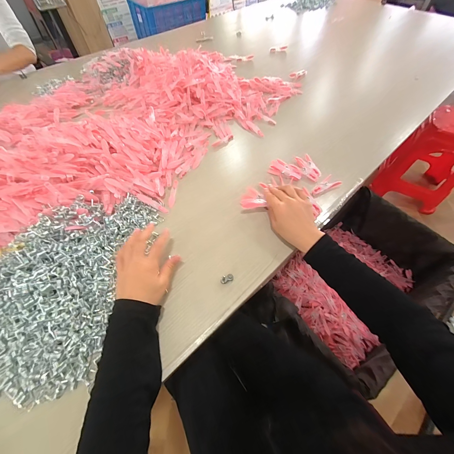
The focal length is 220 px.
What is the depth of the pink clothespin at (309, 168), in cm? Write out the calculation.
Endpoints: (297, 156), (316, 182)
Real size: about 8.0 cm
Size in the image = sqrt((316 - 297)^2 + (182 - 156)^2) = 32 px
Depth = focal length * real size / size in the image = 220 * 8.0 / 32 = 55.0 cm
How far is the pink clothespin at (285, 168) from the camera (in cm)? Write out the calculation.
Endpoints: (270, 164), (302, 176)
Real size: about 8.5 cm
Size in the image = sqrt((302 - 270)^2 + (176 - 164)^2) = 34 px
Depth = focal length * real size / size in the image = 220 * 8.5 / 34 = 55.0 cm
